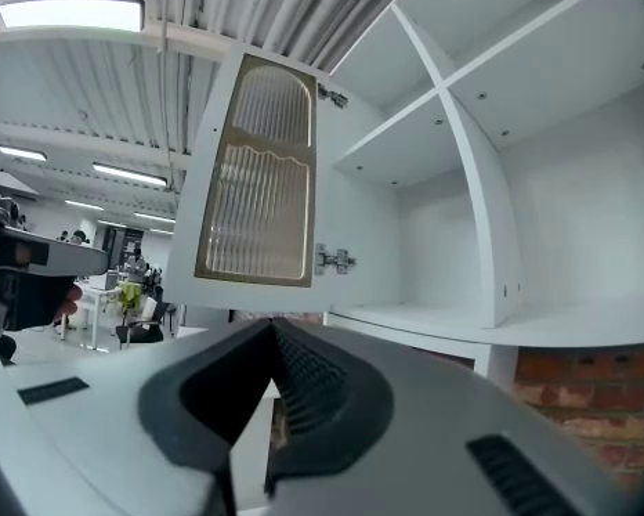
At which pixel can you see a metal hinge, and how far away, in centimeters? (333, 260), 43 cm
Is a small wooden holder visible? No.
Is the point at (163, 217) at less than 200 cm from the camera? No.
